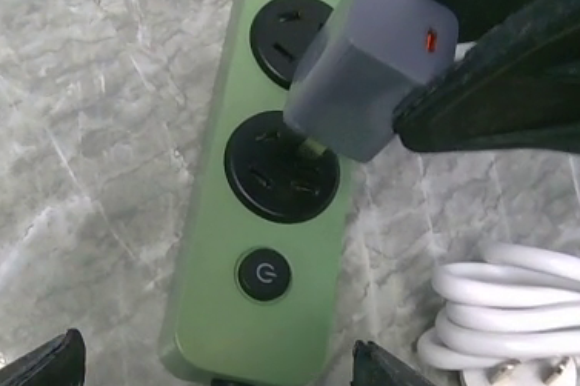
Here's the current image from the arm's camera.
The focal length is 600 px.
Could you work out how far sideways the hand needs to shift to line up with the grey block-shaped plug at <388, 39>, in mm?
right: 38mm
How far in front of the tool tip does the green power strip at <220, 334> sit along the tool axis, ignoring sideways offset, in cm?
1.4cm
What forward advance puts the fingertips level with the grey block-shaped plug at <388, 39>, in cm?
4.6cm
